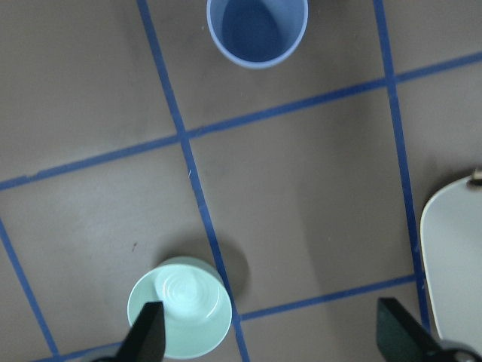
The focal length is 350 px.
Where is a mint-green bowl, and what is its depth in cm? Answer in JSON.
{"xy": [186, 283], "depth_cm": 43.6}
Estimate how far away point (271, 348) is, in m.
0.459
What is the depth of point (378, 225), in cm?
42.0
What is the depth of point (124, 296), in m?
0.443
